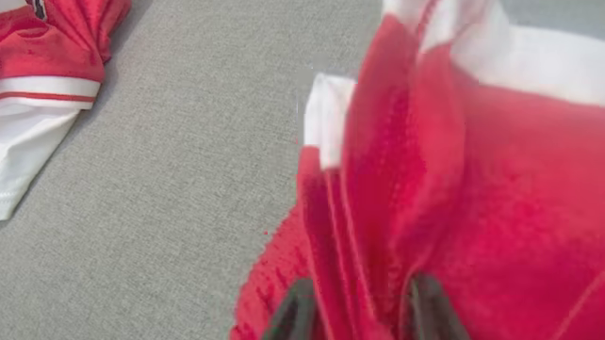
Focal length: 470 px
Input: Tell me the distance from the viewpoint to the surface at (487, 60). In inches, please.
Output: 6.1 in.
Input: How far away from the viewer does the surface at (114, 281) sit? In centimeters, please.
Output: 21.7 cm.
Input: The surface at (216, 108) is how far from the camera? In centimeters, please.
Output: 24.3 cm.
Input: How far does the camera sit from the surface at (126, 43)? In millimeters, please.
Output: 347 mm.
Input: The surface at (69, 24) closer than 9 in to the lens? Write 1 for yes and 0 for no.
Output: 0
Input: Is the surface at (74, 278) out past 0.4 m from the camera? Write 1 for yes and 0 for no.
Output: 0
